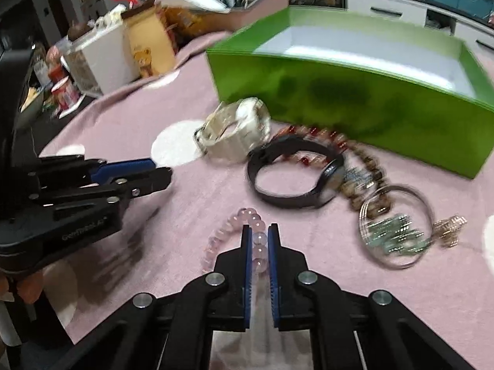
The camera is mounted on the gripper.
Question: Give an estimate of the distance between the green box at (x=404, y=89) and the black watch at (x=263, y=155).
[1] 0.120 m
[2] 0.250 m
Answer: [1] 0.120 m

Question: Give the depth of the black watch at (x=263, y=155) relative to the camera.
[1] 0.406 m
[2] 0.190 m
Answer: [2] 0.190 m

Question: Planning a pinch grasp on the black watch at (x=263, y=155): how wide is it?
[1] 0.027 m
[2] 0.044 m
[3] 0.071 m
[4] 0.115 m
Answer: [3] 0.071 m

